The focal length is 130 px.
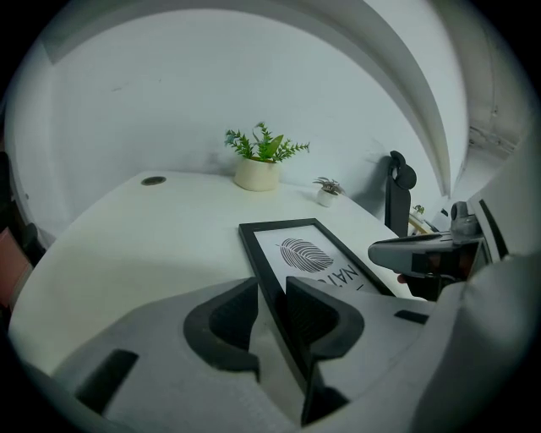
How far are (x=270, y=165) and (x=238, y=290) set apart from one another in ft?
1.00

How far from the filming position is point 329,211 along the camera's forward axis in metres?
0.34

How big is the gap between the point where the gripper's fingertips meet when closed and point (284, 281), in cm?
2.1

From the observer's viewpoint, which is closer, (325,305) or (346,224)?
(325,305)

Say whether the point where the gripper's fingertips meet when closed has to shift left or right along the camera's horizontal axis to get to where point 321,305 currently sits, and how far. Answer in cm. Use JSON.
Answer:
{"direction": "right", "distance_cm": 2.3}

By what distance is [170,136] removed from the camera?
29.1 centimetres

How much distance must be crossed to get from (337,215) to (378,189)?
2.035 feet

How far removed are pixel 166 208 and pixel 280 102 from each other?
42.8cm

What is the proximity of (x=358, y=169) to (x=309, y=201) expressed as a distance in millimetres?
415

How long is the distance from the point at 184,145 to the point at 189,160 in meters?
0.05

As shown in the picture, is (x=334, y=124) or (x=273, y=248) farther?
(x=334, y=124)

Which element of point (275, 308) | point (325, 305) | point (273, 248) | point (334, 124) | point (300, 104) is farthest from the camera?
point (334, 124)

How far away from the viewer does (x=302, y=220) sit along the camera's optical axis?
0.755ft

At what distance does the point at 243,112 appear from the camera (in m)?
0.32

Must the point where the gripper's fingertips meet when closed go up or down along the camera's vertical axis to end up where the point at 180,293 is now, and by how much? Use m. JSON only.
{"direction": "down", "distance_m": 0.020}

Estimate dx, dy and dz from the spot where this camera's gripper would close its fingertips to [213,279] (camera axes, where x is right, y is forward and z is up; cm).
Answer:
(-6.7, 0.7, -1.3)

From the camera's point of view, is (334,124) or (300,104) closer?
(300,104)

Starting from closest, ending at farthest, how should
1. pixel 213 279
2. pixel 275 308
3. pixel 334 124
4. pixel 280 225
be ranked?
pixel 275 308 < pixel 213 279 < pixel 280 225 < pixel 334 124

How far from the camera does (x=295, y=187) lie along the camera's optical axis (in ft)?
1.52

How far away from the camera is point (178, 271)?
11.2 cm

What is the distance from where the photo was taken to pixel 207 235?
0.17 m

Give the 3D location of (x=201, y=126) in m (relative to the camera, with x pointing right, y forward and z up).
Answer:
(-0.206, 0.307, 0.268)

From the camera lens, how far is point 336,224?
0.923ft

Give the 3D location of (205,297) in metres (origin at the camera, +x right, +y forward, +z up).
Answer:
(-0.042, 0.069, -0.053)

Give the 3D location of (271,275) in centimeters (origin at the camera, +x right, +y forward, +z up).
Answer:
(0.1, 12.3, -6.1)

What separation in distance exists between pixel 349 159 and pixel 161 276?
0.70 m

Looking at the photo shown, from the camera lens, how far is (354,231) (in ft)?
0.90
